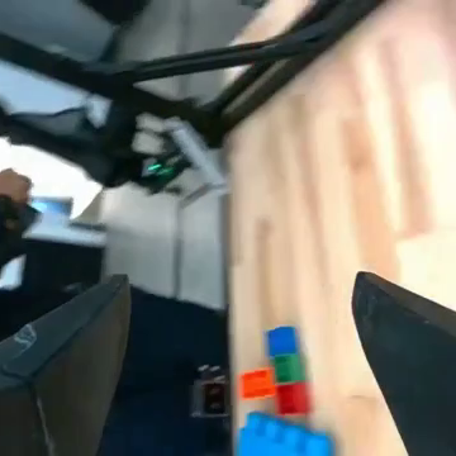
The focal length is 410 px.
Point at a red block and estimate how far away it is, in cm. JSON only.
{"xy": [291, 393], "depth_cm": 45.1}
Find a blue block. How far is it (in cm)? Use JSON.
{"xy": [271, 437], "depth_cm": 45.0}
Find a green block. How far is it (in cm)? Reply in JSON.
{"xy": [288, 367], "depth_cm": 46.3}
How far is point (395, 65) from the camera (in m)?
0.446
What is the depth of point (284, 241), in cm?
54.3
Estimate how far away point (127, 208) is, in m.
3.660
